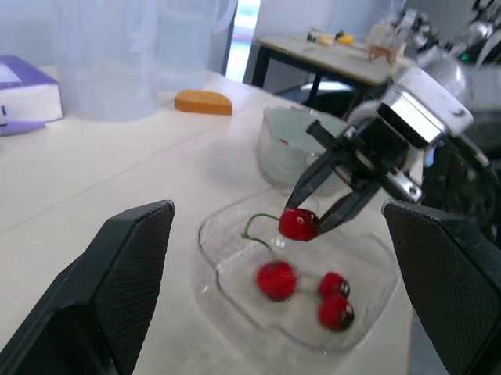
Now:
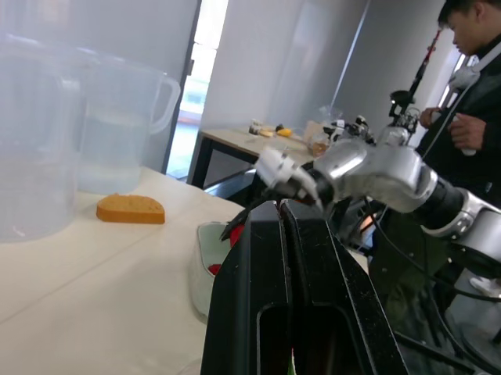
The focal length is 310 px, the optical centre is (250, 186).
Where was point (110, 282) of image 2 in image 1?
[195, 153]
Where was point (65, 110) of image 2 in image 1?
[149, 0]
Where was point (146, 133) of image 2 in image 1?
[211, 32]
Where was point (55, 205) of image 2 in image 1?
[145, 93]
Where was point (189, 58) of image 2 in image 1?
out of view
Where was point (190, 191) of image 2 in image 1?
[252, 91]
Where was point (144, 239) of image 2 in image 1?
[216, 126]
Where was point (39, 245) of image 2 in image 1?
[136, 126]
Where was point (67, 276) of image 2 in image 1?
[162, 147]
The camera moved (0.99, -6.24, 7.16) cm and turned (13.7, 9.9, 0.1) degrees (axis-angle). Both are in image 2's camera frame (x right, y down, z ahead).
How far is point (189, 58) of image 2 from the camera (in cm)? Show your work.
Match in image 1: out of view, so can't triangulate
Estimated depth ~ 127.4 cm
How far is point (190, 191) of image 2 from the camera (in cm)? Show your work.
Match in image 1: (252, 91)
Lens distortion: small
Corrected for the turn = (252, 91) rotated by (-13.7, -9.9, -0.1) degrees = (199, 167)
Parallax in y = 167 - 191 = -24 px
Pixels from centre = 167 - 186 = -19 px
Depth = (focal length * move down - pixels from centre * move ahead) / parallax = (310 * (-6.24) - (-19) * 7.16) / (-24) = (-1934.4 - (-136.04)) / (-24) = -1798.36 / (-24) = 74.9 cm
